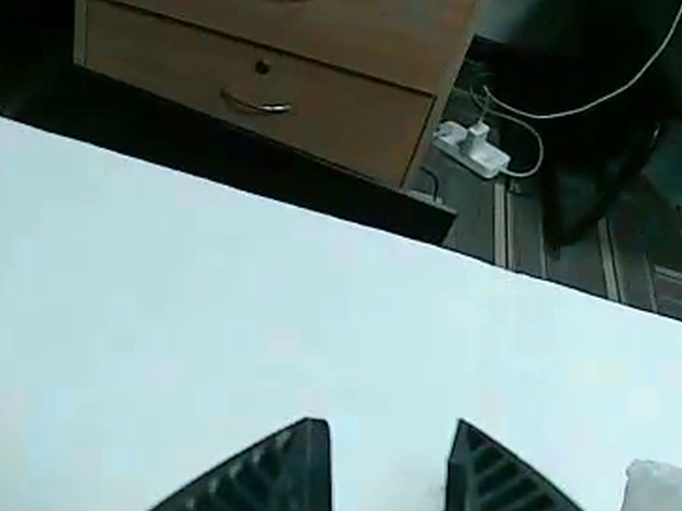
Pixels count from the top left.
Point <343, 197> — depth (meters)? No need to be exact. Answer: Approximately 1.06 m.
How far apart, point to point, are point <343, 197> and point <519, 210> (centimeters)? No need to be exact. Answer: I'd say 72 cm.
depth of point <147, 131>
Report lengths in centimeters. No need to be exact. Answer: 106 cm from the camera.
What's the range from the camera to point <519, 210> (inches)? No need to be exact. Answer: I'd estimate 66 in.
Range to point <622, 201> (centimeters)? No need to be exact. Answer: Roughly 179 cm.
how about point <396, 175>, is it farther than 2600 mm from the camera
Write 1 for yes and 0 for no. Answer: 0
